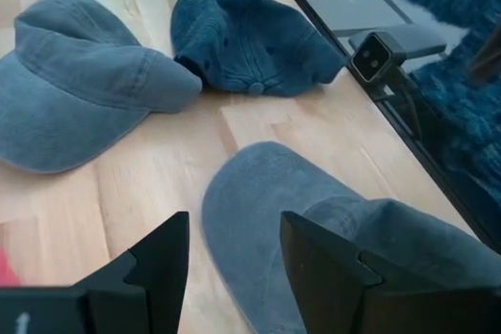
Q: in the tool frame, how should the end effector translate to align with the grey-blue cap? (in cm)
12.9 centimeters to the left; 3.7 centimeters up
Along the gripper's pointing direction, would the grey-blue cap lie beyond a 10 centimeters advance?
yes
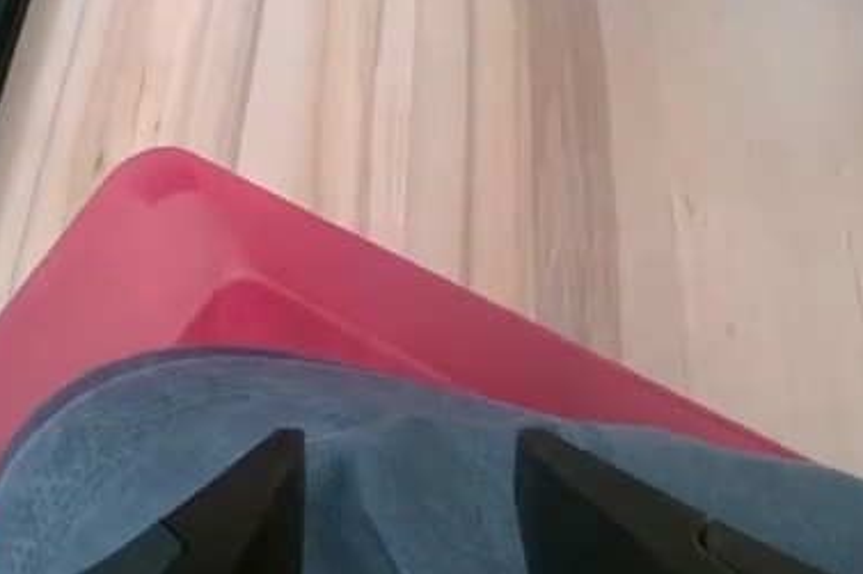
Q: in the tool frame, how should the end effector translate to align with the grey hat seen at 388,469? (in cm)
0.3 centimeters to the left; 1.5 centimeters down
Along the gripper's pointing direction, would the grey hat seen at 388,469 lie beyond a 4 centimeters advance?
no
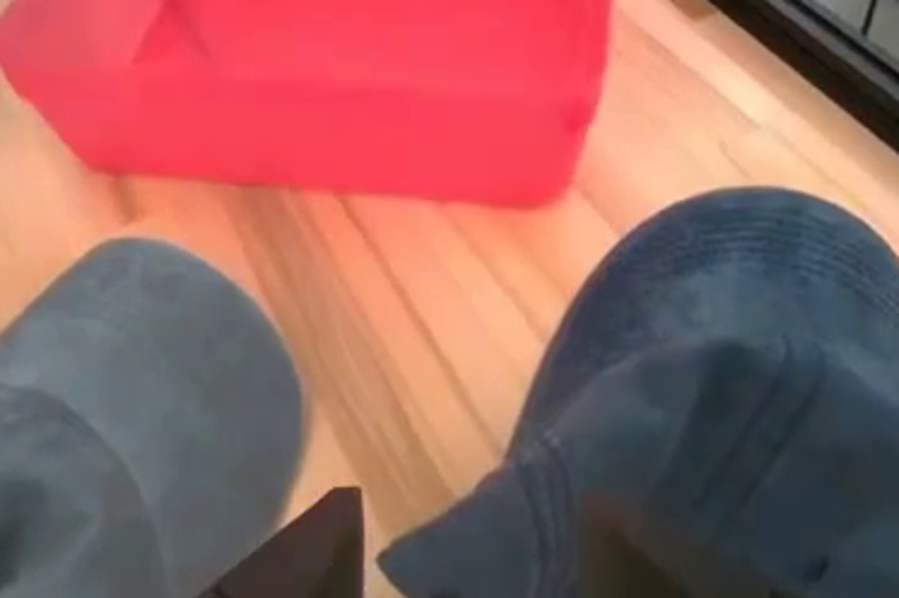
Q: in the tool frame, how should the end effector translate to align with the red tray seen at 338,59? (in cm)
4.6 centimeters to the left; 7.4 centimeters up
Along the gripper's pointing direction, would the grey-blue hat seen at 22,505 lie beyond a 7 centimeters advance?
yes
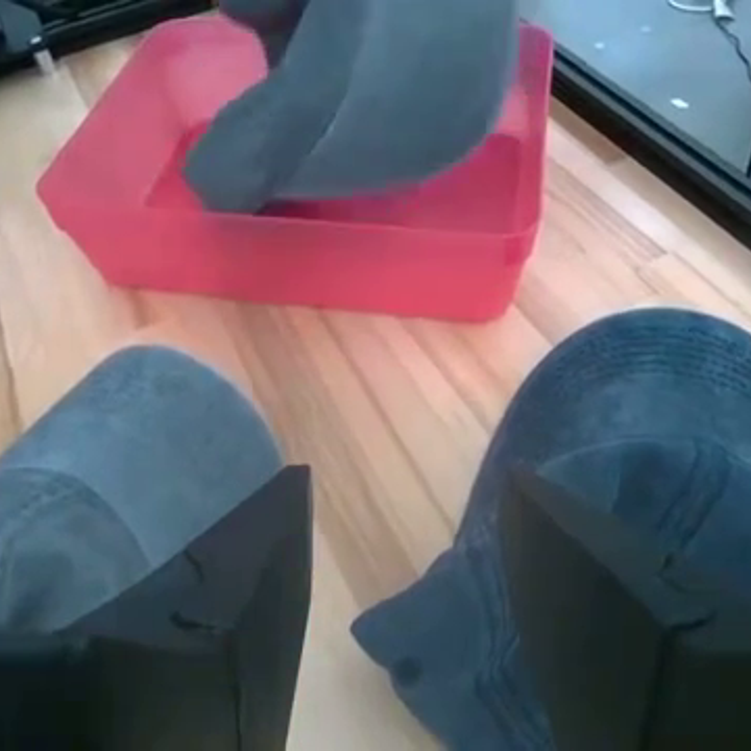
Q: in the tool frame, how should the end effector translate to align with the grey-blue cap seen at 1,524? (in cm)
13.3 centimeters to the left; 7.5 centimeters down
